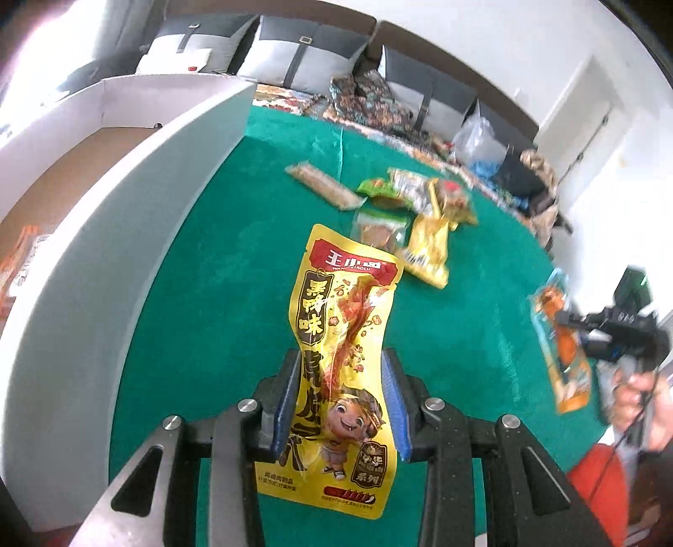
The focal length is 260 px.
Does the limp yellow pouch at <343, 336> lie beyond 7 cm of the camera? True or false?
True.
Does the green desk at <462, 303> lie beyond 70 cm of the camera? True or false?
False.
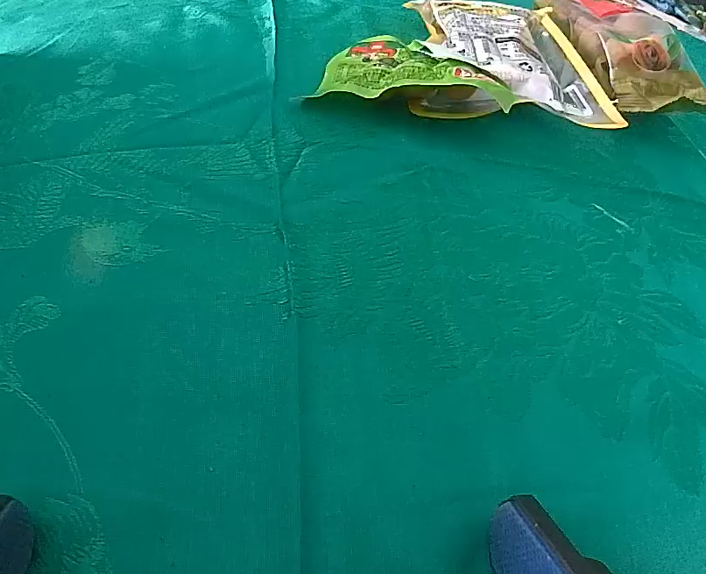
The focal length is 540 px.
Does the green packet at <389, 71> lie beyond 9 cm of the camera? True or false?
True.
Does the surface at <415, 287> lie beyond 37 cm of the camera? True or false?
False.
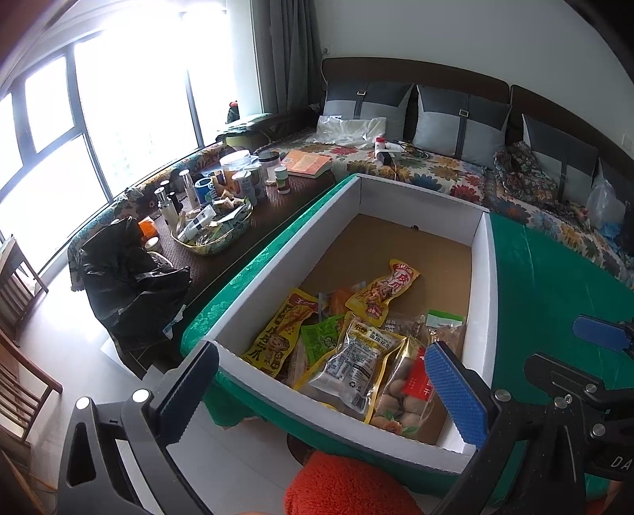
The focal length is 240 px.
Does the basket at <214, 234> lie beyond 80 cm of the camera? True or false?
False.
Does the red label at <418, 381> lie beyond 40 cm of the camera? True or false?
False.
